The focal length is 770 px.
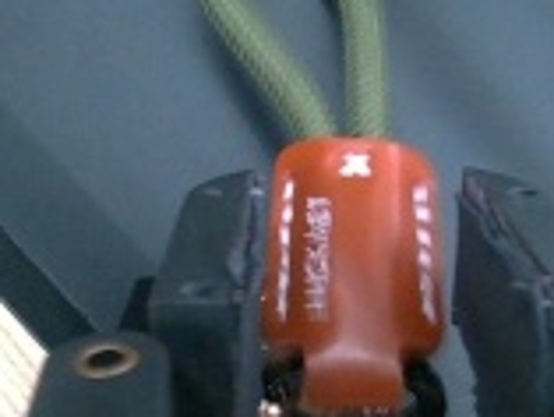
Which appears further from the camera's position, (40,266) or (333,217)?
(40,266)

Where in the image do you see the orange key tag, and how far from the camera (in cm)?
(351,273), 9.7 cm

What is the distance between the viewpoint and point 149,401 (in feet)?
0.212

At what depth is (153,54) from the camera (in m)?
0.161

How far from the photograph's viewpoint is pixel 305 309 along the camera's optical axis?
3.79 inches

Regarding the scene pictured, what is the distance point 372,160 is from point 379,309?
20 millimetres

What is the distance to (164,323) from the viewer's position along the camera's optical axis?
0.074 meters

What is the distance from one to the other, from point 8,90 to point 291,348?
0.318 feet

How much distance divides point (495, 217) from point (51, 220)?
0.099 metres

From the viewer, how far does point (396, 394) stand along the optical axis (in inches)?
3.72

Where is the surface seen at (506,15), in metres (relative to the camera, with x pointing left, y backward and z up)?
(-0.048, -0.159, 0.040)

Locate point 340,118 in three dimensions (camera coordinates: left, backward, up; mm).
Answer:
(-13, -158, 19)

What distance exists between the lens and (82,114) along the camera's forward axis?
0.160 metres

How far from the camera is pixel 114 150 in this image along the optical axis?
15.9cm

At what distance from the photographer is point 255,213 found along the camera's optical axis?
96mm

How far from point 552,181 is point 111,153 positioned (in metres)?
0.090

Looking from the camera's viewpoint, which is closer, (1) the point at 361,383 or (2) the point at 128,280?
(1) the point at 361,383
